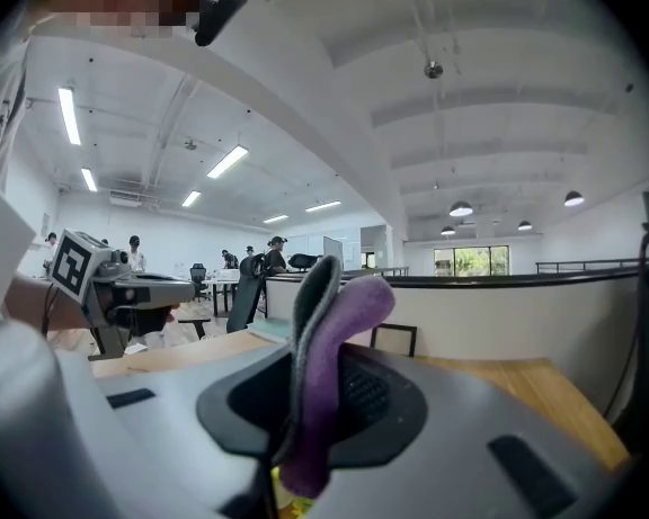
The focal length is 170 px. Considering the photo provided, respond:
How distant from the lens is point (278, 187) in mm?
4665

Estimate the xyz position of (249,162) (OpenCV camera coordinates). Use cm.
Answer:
(-173.3, -227.5, 342.2)

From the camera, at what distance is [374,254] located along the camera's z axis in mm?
5039

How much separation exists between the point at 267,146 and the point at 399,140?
2.705 meters

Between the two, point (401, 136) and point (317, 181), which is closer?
point (401, 136)

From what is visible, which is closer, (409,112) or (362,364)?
(362,364)

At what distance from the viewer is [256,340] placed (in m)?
0.633

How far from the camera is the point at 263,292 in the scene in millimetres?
935

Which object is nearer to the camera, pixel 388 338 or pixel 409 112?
pixel 388 338

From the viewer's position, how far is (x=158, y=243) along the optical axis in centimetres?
366.4

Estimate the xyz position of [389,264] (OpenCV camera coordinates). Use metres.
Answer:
(1.872, 0.133, 4.754)

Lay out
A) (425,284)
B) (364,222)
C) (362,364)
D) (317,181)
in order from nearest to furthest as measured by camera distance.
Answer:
(362,364), (425,284), (317,181), (364,222)

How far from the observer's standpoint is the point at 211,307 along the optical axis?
11.883ft

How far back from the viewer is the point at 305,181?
4.494 m

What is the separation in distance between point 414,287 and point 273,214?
20.607 ft

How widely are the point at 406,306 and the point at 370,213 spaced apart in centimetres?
492.2

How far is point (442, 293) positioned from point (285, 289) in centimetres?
67.7

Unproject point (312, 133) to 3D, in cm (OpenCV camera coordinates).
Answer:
(-8.9, -106.8, 123.3)

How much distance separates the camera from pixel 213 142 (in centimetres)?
256.1

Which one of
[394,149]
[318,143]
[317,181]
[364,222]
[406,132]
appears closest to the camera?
[318,143]

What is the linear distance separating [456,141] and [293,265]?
13.113 feet

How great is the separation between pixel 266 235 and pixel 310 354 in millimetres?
6523

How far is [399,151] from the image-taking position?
317.0 cm
